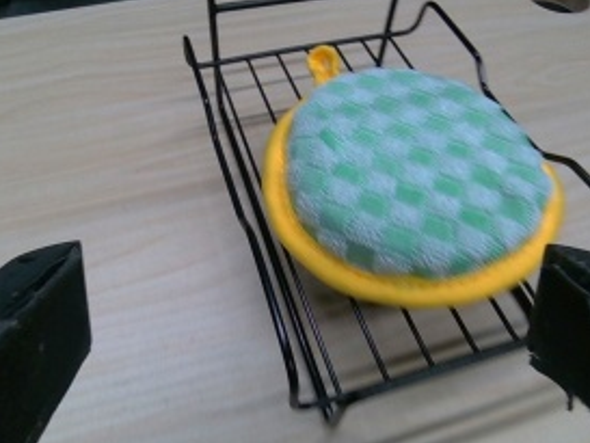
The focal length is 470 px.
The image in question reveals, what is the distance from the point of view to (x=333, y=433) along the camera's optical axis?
185 millimetres

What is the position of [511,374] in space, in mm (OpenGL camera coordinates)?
(92, -66, -204)

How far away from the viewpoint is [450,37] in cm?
34.6

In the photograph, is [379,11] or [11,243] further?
[379,11]

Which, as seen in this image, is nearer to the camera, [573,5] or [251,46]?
[251,46]

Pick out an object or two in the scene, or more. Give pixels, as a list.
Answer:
- black wire rack [273,290]

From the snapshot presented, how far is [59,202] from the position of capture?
242 mm

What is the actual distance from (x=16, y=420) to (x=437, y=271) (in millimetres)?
134

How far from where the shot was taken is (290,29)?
34.4 cm

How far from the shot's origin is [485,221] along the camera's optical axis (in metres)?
0.171

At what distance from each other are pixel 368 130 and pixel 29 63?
247 millimetres

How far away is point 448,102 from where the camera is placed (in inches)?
8.05

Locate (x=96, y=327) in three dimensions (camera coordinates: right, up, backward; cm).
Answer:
(-8.9, -4.7, -20.3)

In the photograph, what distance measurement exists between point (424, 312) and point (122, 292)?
140 millimetres

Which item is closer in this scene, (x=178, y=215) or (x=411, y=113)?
(x=411, y=113)

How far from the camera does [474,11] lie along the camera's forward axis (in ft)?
1.206

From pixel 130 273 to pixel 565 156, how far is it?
248 mm

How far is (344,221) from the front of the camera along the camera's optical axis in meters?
0.169
